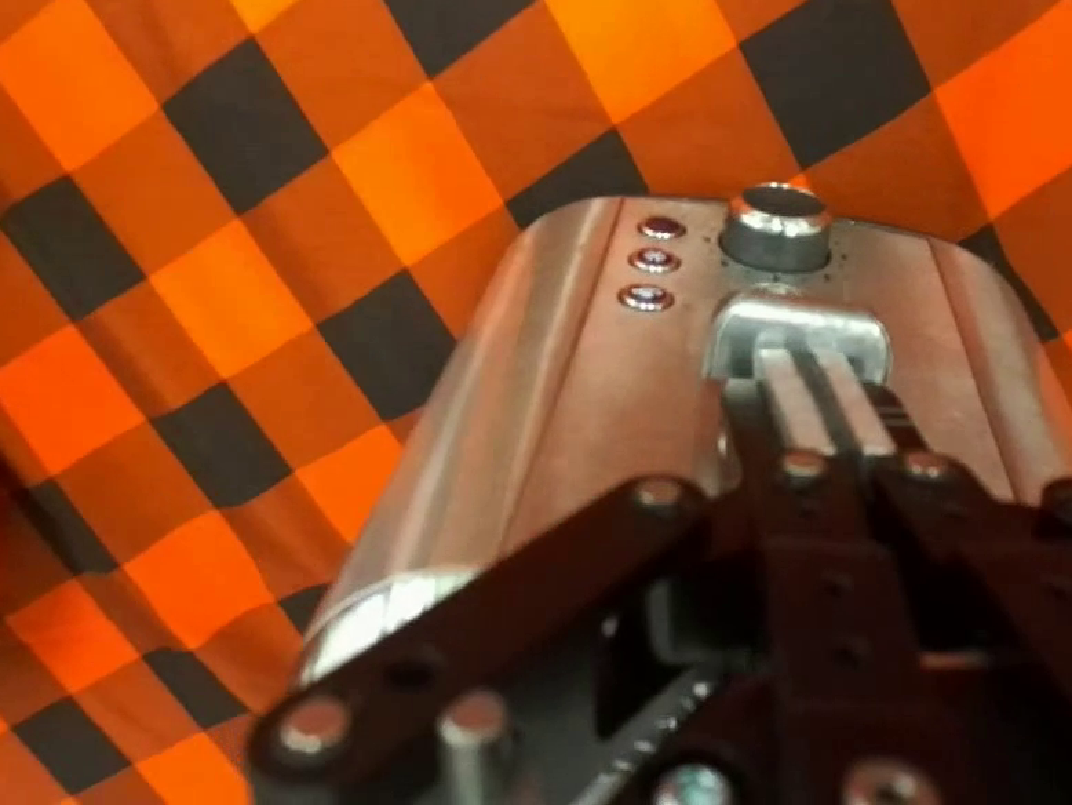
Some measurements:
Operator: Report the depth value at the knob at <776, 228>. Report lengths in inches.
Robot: 8.6 inches.
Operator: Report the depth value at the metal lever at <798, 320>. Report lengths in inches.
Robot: 6.9 inches.
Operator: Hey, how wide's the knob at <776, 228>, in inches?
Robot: 0.9 inches.
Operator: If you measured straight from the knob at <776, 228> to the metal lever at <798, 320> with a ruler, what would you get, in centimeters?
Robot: 4.7 centimeters.
